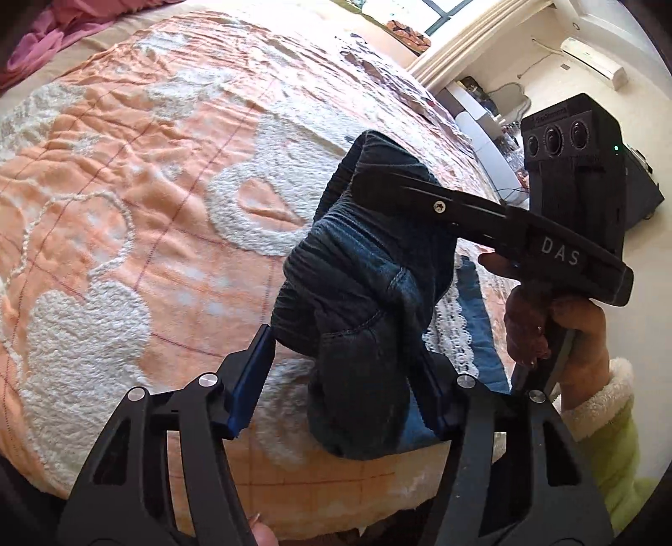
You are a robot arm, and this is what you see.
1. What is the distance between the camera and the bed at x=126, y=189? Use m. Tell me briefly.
I'd say 0.132 metres.
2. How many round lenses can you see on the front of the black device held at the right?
There are three round lenses on it.
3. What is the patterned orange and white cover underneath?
The bundled dark blue denim
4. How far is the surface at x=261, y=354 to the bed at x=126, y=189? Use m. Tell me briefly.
It comes to 0.152 metres.
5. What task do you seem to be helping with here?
Folding or rolling up clothing
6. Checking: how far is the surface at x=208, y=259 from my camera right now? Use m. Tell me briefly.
Around 0.154 metres.
